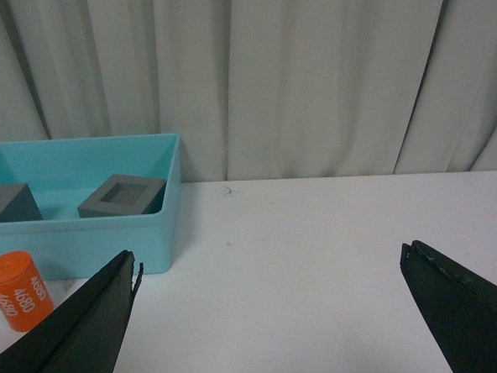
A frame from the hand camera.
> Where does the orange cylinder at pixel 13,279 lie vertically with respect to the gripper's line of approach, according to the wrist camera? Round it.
18 centimeters down.
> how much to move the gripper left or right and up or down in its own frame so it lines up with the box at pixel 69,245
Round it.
20 centimeters left, 20 centimeters down.
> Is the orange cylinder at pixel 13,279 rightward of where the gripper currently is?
No.
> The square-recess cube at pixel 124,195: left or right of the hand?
Left.
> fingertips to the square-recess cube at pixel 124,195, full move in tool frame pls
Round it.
16 centimeters left, 19 centimeters down, 32 centimeters forward.
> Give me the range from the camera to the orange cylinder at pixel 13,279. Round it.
About 33 centimeters.
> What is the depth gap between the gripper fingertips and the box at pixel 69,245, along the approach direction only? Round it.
About 23 centimeters.
